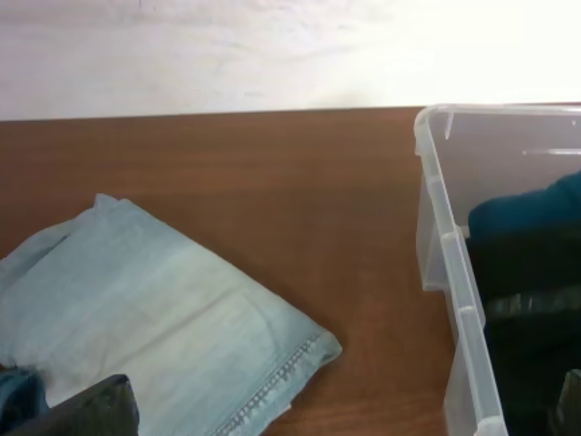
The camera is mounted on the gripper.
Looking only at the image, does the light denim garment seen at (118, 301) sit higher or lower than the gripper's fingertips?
Higher
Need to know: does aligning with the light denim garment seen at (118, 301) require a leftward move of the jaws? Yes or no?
Yes
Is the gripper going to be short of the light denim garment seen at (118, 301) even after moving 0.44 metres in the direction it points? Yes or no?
No
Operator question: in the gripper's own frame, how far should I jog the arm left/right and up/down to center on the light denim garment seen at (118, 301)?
Left: 0.178 metres, down: 0.114 metres
